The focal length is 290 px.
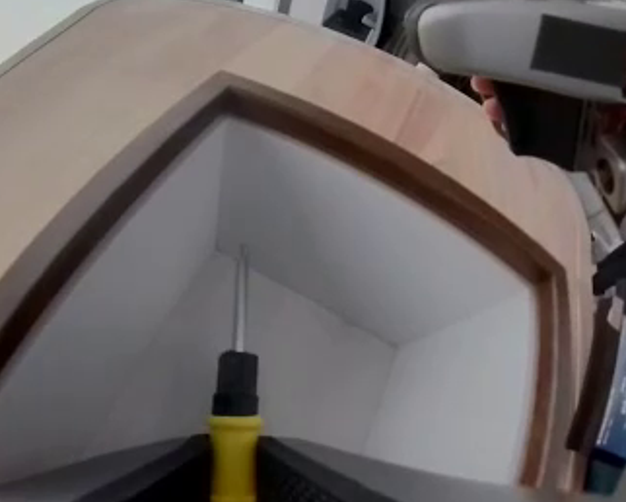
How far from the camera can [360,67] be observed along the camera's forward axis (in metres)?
0.344

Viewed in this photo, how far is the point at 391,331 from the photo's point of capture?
14.8cm

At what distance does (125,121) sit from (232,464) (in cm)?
23.5

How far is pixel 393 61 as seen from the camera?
0.395 meters

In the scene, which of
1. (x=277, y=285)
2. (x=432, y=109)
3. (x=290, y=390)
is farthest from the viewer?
(x=432, y=109)

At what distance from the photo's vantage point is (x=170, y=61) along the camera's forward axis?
0.812 ft

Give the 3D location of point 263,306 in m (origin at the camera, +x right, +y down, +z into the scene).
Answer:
(-0.024, 0.028, 0.145)

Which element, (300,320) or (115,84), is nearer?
(300,320)

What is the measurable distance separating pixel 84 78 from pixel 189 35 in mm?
138

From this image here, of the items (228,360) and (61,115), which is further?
(61,115)

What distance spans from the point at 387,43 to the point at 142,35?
0.744 metres

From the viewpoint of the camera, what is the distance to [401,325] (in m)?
0.141

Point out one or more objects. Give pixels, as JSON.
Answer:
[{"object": "white-walled box", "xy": [315, 215]}]

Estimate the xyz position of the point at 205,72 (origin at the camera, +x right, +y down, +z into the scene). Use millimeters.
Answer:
(-91, -171, 248)

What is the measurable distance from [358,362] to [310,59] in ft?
1.060

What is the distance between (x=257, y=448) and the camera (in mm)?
90

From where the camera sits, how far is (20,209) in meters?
0.126

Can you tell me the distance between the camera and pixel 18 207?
0.126m
